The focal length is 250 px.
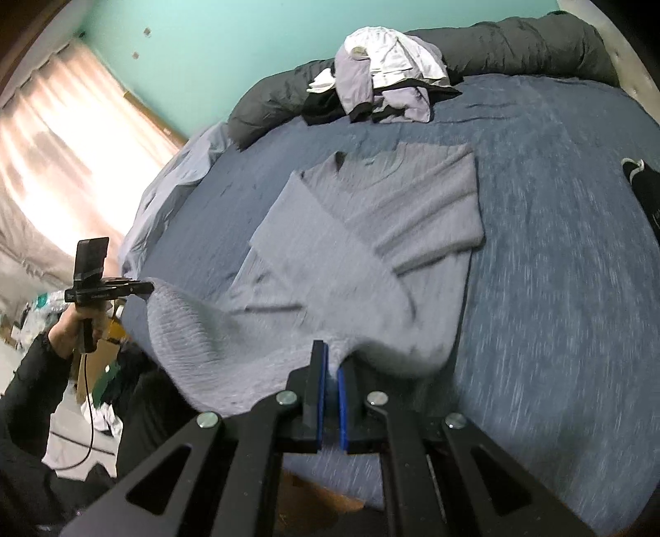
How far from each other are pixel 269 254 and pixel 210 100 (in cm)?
161.0

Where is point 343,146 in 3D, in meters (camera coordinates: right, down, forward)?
(0.035, -0.364, 0.608)

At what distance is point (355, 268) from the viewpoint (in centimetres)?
36.1

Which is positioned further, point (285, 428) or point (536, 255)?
point (536, 255)

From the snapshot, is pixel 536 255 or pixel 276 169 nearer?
pixel 536 255

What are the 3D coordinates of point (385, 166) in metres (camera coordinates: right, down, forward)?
(0.109, -0.231, 0.458)

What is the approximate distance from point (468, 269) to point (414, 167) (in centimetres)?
23.0

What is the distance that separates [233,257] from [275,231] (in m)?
0.14

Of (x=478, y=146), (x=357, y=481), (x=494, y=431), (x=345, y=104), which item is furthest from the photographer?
(x=345, y=104)

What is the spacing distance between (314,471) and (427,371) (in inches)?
7.08

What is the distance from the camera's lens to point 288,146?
2.644 ft

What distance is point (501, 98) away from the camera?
0.42 m

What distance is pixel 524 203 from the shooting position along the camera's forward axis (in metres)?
0.28

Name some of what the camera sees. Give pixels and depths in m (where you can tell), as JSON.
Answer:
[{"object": "folded black garment", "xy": [647, 194]}, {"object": "blue bedspread", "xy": [557, 268]}, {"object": "rolled dark duvet", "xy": [515, 45]}, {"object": "light grey T-shirt", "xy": [371, 231], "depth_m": 0.388}]

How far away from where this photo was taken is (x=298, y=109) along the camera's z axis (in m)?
0.89

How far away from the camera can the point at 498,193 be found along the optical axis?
1.040 feet

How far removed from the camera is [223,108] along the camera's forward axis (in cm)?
132.8

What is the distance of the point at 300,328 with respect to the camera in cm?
35.1
